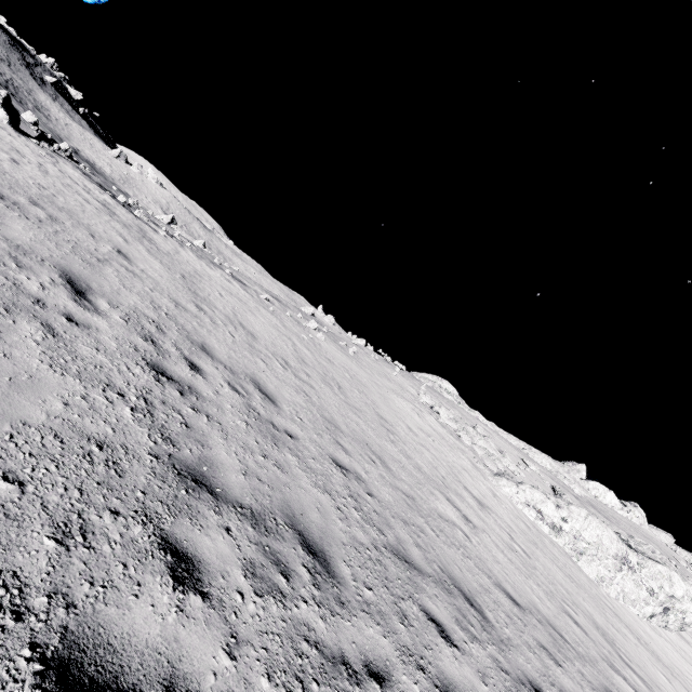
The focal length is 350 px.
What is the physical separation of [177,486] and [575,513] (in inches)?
791

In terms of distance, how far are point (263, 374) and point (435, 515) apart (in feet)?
19.6

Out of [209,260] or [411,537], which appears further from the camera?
[209,260]

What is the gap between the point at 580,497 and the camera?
91.0 feet

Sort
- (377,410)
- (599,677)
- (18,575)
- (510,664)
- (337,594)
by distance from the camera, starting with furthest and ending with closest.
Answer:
(377,410), (599,677), (510,664), (337,594), (18,575)

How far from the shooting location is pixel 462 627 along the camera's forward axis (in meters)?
5.54

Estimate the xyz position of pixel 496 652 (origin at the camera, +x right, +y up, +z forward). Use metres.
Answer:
(2.47, -5.02, 5.67)

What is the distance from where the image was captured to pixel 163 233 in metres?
16.2

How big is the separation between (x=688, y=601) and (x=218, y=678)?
23.2 m

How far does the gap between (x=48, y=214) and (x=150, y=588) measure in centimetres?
898

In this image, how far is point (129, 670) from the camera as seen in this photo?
2100 mm

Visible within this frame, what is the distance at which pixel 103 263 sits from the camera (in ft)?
25.4

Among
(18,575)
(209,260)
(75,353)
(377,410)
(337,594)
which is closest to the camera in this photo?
(18,575)

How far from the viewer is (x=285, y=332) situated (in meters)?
15.3

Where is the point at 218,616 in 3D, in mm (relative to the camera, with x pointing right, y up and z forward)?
(-1031, -2199, 2809)

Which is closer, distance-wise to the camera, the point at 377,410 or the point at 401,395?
the point at 377,410

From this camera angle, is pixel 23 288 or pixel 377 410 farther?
pixel 377 410

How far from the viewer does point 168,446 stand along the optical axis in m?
4.15

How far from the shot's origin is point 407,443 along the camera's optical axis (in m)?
13.5

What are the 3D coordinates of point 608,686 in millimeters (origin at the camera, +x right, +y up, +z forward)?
(6074, -7878, 8016)

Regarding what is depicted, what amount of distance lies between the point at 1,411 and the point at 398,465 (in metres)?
9.58

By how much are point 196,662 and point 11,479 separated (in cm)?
187

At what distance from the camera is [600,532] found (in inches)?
656
